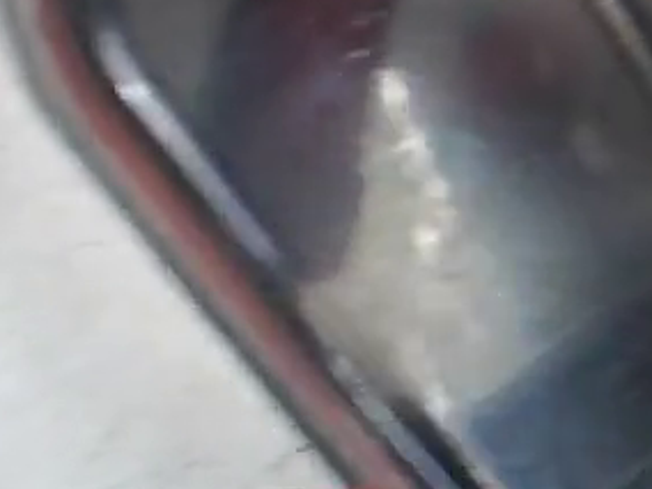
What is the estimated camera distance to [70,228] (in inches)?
8.52

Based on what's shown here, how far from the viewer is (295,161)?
229 millimetres

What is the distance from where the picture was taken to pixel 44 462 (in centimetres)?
21.0

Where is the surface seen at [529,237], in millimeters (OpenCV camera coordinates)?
(43, -1, 242)

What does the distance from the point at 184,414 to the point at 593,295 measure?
92mm

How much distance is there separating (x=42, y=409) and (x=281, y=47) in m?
0.09

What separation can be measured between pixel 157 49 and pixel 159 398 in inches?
2.69

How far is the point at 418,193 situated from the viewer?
9.27 inches

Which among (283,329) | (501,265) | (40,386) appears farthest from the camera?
(501,265)

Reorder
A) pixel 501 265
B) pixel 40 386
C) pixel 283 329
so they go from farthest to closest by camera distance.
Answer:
pixel 501 265, pixel 40 386, pixel 283 329

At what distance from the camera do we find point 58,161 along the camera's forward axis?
0.22 meters

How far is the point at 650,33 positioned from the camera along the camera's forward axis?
252mm

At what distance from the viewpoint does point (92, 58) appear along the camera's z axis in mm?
164

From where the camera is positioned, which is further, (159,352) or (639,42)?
(639,42)

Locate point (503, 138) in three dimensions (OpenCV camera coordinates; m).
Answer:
(0.038, -0.022, 0.243)

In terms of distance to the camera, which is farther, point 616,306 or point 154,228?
point 616,306

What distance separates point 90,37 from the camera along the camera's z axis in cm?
16.5

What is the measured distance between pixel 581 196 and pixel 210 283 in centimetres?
11.3

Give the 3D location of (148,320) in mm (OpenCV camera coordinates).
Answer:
(-35, 15, 219)

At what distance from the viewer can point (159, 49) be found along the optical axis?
0.733ft

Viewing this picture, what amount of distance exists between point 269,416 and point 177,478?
0.071 feet

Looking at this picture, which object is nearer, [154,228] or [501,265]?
[154,228]

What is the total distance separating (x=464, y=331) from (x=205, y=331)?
2.14 inches
